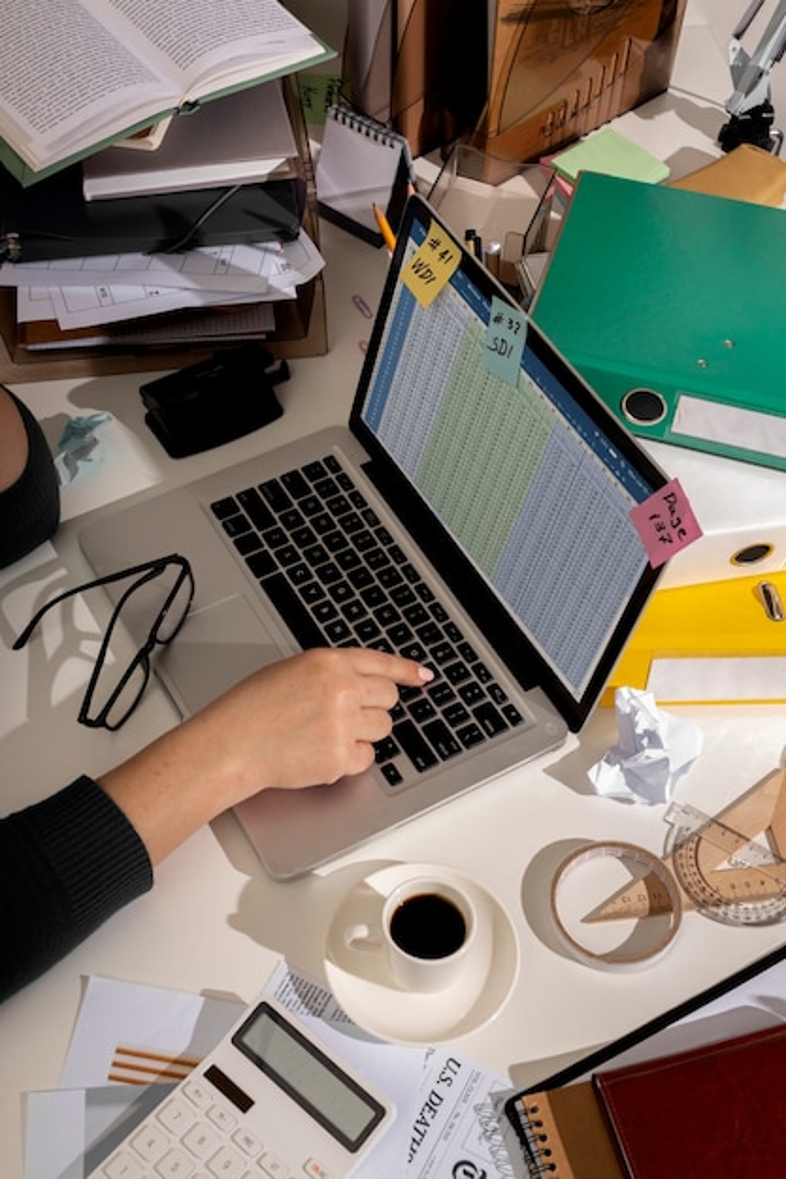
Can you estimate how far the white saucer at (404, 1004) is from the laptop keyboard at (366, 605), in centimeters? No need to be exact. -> 28cm
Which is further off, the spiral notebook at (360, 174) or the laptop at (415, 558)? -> the spiral notebook
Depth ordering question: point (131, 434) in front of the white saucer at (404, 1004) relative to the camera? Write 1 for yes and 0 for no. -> 0
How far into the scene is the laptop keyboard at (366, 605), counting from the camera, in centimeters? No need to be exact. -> 128cm
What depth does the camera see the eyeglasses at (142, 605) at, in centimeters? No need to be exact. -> 129cm
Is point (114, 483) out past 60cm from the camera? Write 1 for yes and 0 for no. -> 1
